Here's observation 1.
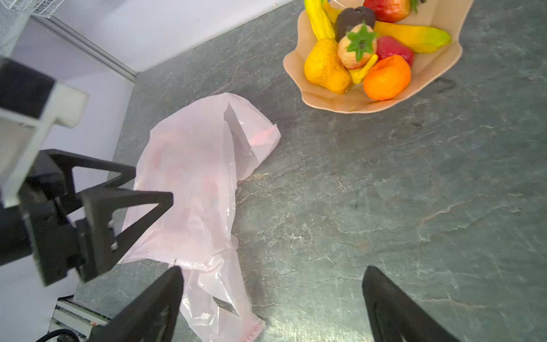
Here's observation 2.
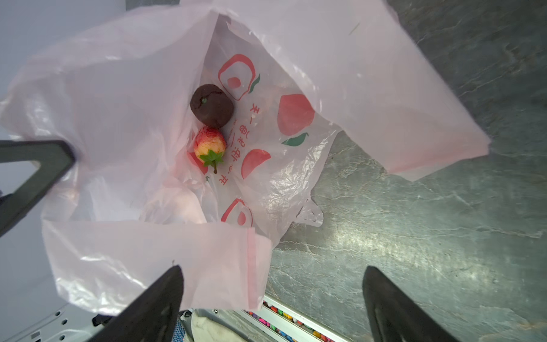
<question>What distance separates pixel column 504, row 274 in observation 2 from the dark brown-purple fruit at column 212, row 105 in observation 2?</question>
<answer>Straight line: 0.340 m.</answer>
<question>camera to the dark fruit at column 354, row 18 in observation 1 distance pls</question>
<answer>The camera is 0.294 m from the dark fruit at column 354, row 18 in observation 1.</answer>
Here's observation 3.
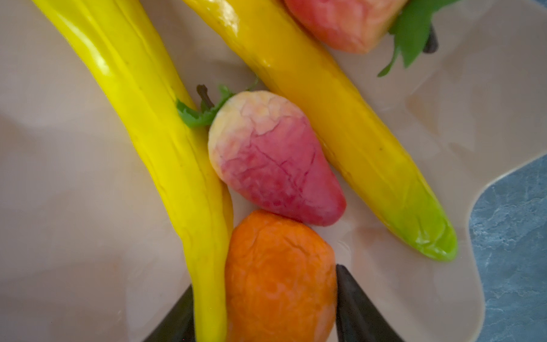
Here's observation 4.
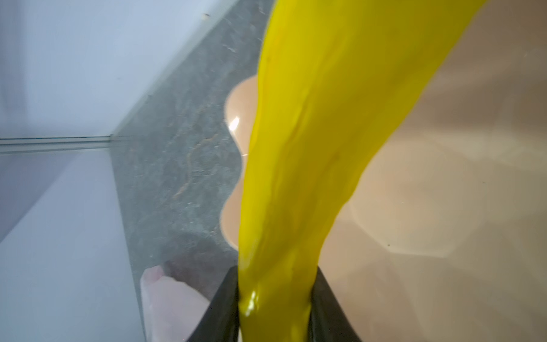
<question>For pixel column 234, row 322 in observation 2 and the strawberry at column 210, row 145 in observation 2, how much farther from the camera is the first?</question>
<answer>That's about 0.052 m.</answer>
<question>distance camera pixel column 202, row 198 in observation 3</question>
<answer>Close to 0.072 m.</answer>
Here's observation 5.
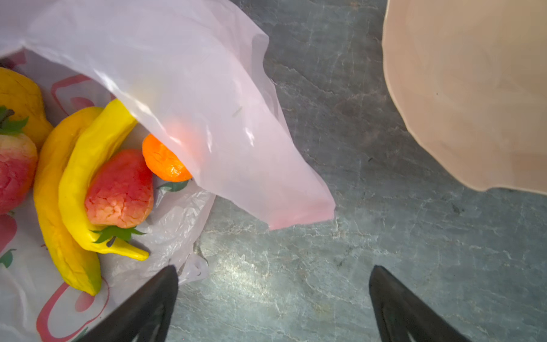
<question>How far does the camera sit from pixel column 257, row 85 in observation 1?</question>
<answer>0.461 m or so.</answer>
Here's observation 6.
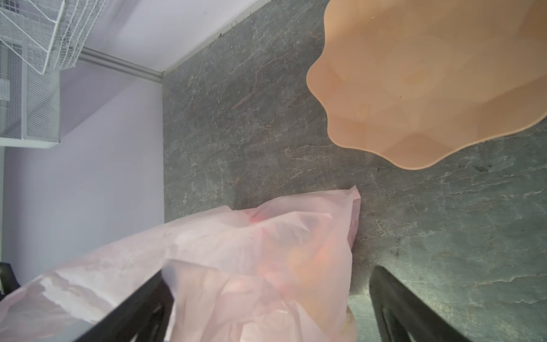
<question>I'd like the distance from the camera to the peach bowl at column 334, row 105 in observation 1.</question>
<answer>0.319 m from the camera.</answer>
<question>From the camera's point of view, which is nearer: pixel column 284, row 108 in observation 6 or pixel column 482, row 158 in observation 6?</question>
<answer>Pixel column 482, row 158 in observation 6 is nearer the lens.</answer>
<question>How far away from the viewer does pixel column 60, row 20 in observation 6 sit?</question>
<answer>Somewhere near 0.277 m.</answer>
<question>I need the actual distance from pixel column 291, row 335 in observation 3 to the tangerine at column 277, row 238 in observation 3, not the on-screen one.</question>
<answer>It comes to 0.029 m.</answer>
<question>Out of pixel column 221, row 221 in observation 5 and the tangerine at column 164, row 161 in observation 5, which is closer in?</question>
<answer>The tangerine at column 164, row 161 in observation 5 is nearer the lens.</answer>
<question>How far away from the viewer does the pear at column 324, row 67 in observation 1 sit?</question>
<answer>The pear at column 324, row 67 in observation 1 sits about 0.309 m away.</answer>
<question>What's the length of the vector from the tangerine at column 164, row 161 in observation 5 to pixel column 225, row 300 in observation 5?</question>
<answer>Around 0.157 m.</answer>
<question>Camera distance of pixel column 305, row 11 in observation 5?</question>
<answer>About 0.230 m from the camera.</answer>
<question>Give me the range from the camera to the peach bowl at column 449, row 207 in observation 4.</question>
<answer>About 0.127 m.</answer>
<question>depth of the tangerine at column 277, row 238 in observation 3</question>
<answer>About 0.077 m from the camera.</answer>
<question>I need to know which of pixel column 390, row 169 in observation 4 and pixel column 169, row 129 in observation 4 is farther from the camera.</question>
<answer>Pixel column 169, row 129 in observation 4 is more distant.</answer>
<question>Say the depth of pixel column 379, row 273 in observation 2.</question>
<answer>It's 0.089 m away.</answer>
